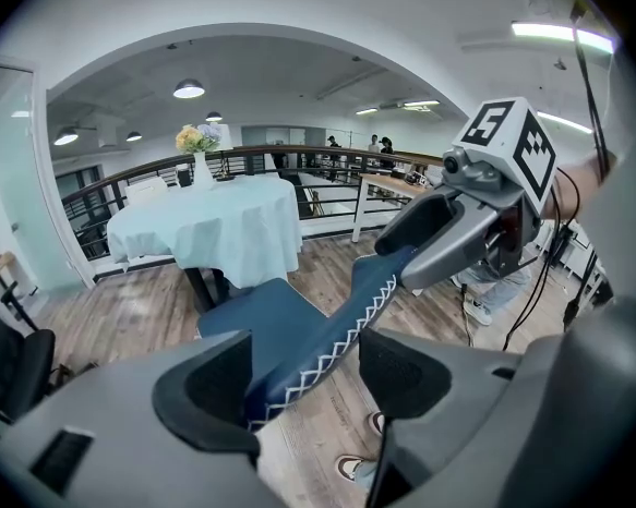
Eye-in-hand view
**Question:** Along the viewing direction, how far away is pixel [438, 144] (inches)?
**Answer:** 167.1

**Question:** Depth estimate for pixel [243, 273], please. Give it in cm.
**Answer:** 55.4

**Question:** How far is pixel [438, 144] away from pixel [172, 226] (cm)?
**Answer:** 687.7

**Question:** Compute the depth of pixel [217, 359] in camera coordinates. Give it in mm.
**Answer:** 53

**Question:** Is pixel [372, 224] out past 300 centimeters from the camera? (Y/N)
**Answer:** N

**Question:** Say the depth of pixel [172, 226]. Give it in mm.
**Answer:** 370

